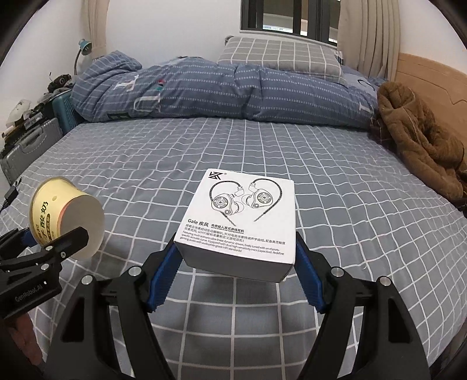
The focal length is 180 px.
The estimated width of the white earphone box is 2.7 inches.
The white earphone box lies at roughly 4.1 inches from the camera.
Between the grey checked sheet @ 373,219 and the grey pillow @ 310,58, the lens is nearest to the grey checked sheet.
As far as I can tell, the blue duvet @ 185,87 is 22.8 inches from the camera.
